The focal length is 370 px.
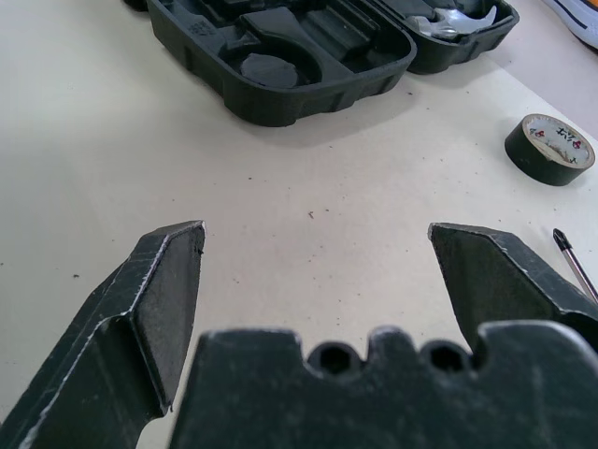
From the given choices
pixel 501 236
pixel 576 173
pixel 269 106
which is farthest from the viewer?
pixel 576 173

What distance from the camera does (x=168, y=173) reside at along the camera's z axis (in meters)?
0.175

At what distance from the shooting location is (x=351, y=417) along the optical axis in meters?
0.040

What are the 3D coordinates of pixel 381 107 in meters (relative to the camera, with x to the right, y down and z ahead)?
(0.058, -0.077, 0.245)

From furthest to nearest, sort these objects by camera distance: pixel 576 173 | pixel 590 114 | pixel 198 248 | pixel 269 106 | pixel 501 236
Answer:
pixel 590 114, pixel 576 173, pixel 269 106, pixel 198 248, pixel 501 236

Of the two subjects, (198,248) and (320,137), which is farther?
(320,137)

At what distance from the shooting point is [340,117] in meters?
0.229

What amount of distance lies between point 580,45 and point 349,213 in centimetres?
39.5

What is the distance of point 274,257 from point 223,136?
77 millimetres

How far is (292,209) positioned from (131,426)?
12.9 centimetres

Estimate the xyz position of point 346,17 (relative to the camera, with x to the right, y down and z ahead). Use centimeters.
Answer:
(3.8, -15.1, 26.8)

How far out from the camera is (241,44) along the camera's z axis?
217 mm

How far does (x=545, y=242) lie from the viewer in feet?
0.685

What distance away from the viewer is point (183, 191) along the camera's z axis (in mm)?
172

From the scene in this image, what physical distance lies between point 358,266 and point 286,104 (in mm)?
91

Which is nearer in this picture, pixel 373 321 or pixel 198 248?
pixel 198 248

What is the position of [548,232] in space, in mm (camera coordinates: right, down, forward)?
(150, 6, 215)

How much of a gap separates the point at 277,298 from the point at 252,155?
8.1cm

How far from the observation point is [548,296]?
0.060 meters

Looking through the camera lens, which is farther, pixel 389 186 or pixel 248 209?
pixel 389 186

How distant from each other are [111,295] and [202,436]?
3.2 centimetres

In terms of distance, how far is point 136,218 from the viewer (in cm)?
15.8

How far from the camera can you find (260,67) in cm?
21.0
